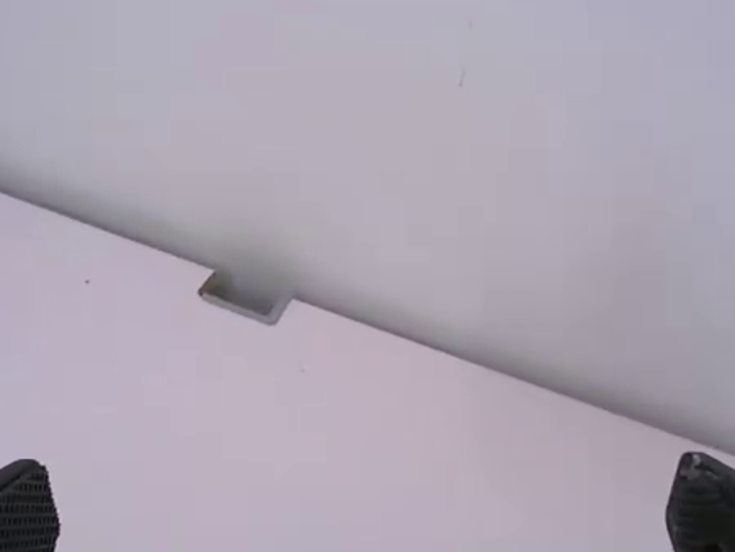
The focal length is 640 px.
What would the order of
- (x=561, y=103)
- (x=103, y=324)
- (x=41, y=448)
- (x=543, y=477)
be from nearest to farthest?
(x=561, y=103) < (x=41, y=448) < (x=543, y=477) < (x=103, y=324)

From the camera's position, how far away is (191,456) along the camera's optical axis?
387 millimetres

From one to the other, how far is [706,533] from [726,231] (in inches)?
12.58

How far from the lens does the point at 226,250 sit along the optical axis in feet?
1.68

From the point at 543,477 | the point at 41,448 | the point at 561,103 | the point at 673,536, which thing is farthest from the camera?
the point at 543,477

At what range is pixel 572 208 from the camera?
0.38 metres

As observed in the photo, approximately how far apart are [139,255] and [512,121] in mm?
304

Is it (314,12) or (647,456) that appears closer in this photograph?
(314,12)

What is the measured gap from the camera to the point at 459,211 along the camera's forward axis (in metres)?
0.41

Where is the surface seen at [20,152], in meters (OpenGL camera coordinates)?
(-0.289, 0.103, -0.523)

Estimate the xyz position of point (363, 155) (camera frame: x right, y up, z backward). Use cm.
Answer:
(-0.3, 7.7, -40.9)

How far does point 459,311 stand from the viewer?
46.7 centimetres

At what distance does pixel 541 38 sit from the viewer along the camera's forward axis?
1.067 feet

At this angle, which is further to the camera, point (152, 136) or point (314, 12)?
point (152, 136)

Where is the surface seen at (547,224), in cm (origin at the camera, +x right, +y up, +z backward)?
(11.1, 3.2, -39.6)

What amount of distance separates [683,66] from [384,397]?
266 millimetres

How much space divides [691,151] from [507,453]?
214mm

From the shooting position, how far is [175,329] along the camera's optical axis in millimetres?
454

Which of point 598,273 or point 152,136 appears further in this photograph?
point 152,136

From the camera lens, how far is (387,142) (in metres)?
0.40

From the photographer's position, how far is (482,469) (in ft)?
1.34

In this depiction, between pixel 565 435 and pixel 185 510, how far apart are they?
0.25 metres

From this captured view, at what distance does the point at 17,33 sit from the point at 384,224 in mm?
294
